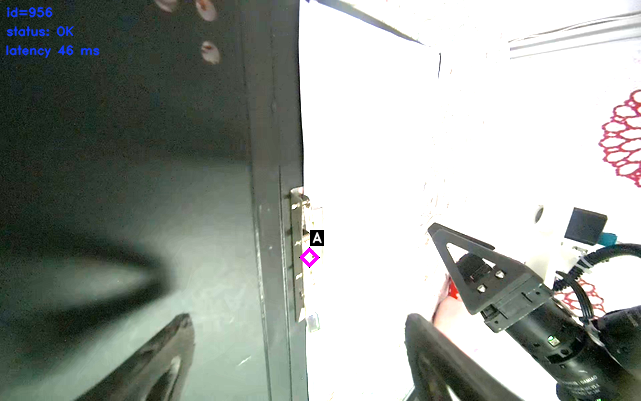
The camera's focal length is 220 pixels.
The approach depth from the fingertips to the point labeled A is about 6.7 centimetres.
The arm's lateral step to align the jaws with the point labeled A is 0.7 centimetres to the right.
